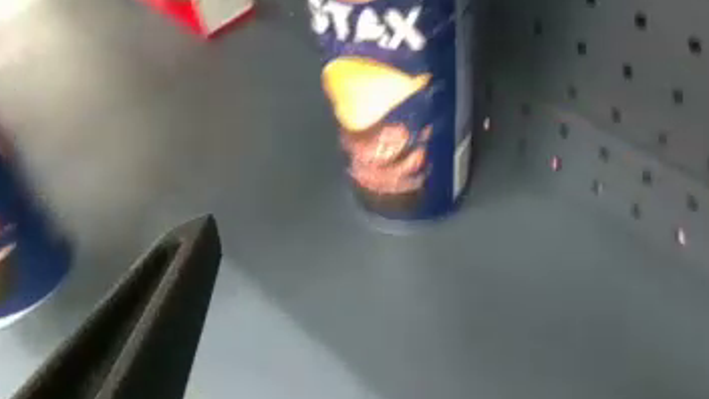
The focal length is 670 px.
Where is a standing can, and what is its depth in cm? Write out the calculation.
Location: (387, 59)
Opposite edges: (323, 61), (466, 53)
Size in the image = sqrt((466 - 323)**2 + (61 - 53)**2) = 143 px
Real size ~ 6.2 cm
Distance = focal length * real size / size in the image = 670 * 6.2 / 143 = 29.0 cm
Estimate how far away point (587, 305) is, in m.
0.351
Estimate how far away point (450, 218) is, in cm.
38.4
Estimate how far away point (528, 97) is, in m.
0.362
